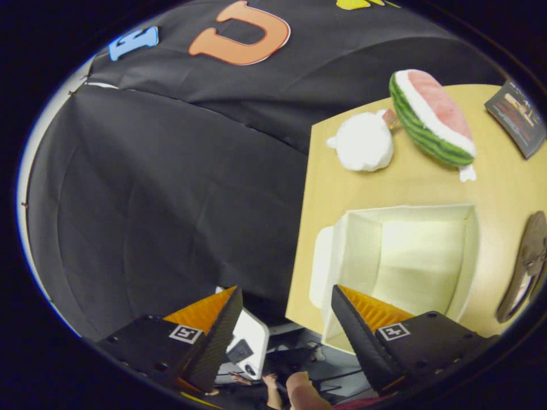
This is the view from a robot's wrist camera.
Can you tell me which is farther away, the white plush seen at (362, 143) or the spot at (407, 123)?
the white plush seen at (362, 143)
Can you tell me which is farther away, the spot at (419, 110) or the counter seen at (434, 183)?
the counter seen at (434, 183)
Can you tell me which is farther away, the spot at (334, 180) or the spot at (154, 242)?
the spot at (154, 242)
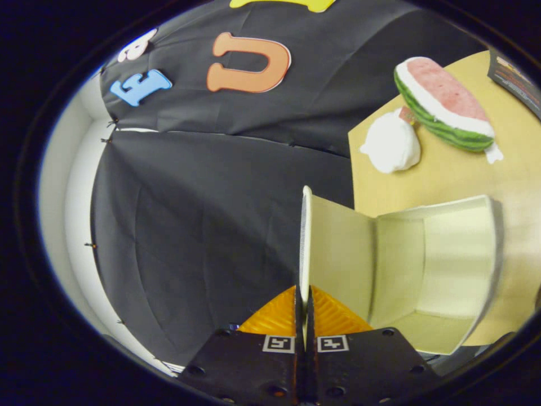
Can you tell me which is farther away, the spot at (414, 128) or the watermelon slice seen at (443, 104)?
the spot at (414, 128)
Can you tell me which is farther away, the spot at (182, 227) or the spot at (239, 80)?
the spot at (182, 227)
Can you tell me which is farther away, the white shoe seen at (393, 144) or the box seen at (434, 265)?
the white shoe
